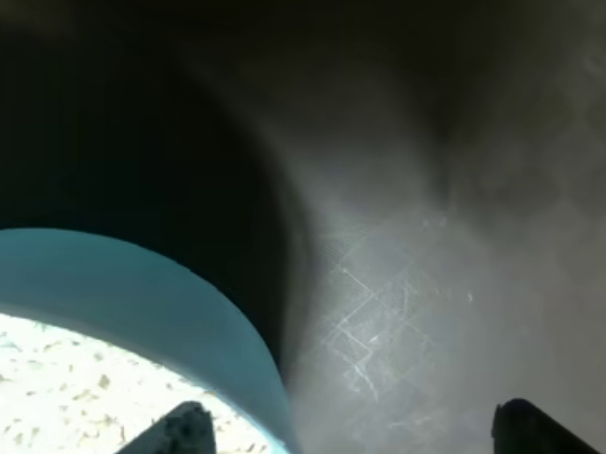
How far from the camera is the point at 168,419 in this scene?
0.083 metres

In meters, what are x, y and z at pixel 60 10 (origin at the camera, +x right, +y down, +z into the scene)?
(-0.044, -0.039, 0.100)

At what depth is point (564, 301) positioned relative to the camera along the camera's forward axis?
0.421ft

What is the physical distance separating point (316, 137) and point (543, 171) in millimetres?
51

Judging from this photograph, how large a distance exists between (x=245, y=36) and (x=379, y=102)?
29 mm

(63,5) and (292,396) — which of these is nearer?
(63,5)

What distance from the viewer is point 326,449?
14.9 centimetres

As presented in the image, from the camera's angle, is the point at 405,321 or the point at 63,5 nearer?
the point at 63,5

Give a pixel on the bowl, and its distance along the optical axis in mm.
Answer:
(178, 324), 95 mm

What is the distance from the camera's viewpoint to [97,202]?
116mm

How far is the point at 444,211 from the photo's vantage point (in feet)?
0.385

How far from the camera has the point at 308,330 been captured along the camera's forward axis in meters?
0.131

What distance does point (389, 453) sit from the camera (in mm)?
150

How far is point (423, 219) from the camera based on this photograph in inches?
4.65

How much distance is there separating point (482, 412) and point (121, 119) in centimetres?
12.1

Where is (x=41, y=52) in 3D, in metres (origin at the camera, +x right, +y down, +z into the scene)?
(-0.049, -0.033, 0.103)
